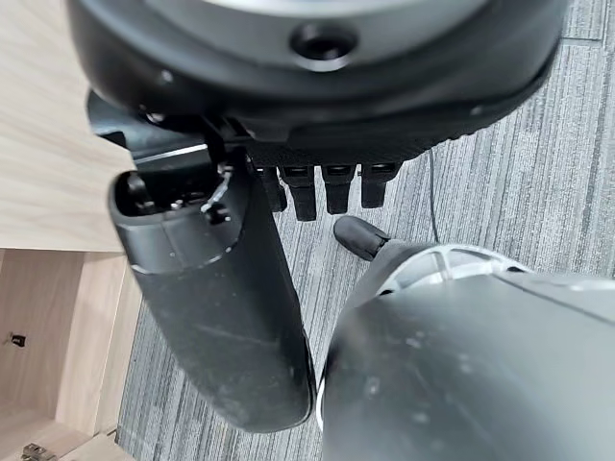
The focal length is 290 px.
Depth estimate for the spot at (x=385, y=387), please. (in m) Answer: I'd estimate 0.079 m.
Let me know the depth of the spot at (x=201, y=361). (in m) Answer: Depth: 0.072 m.
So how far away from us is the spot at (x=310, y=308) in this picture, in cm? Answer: Its depth is about 57.5 cm.
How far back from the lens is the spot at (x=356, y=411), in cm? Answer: It's 8.0 cm away.
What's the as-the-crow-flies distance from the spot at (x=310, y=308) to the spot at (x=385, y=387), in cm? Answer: Straight line: 50.6 cm.
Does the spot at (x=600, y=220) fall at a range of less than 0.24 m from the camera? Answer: No.
